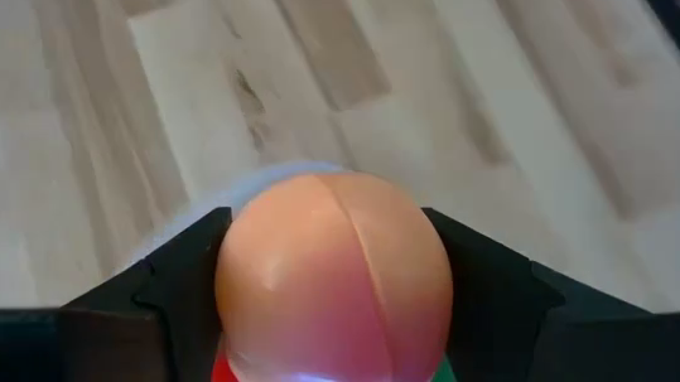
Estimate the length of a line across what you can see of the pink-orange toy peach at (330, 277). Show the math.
Physical size ~ 4.6 cm
Edge pixels: (216, 277), (451, 277)
Size in pixels = 451 - 216 = 235 px
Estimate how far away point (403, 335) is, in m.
0.072
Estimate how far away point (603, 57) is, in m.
0.262
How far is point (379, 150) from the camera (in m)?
0.241
